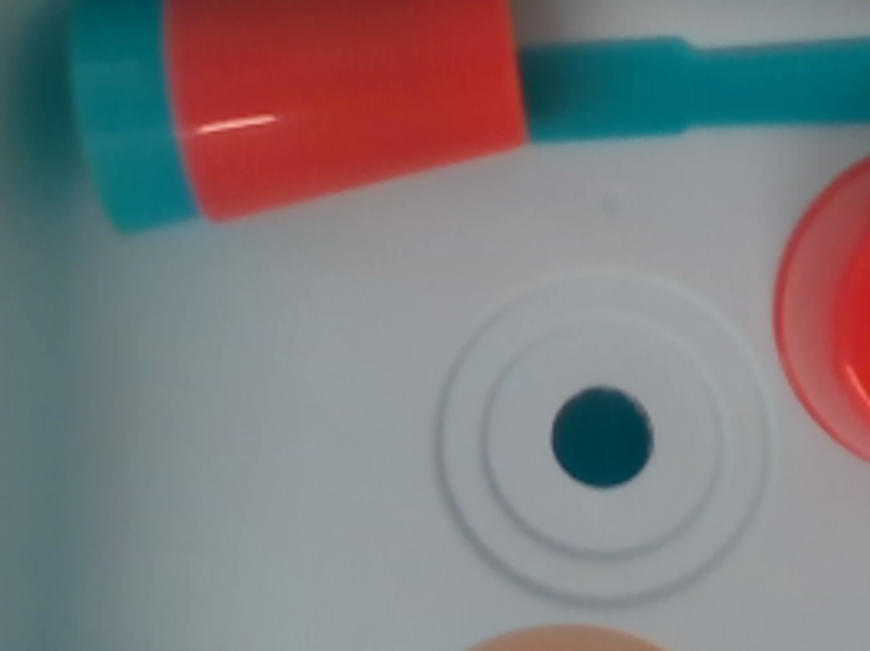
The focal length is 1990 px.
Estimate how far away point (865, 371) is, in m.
0.305
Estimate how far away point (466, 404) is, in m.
0.352
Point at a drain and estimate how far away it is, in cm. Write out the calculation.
Pixel: (606, 417)
Opposite edges: (605, 276), (605, 600)
Size in the image = 600 - 276 = 324 px
Physical size: about 5.8 cm
Depth = focal length * physical size / size in the image = 1990 * 5.8 / 324 = 35.6 cm
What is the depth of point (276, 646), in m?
0.355
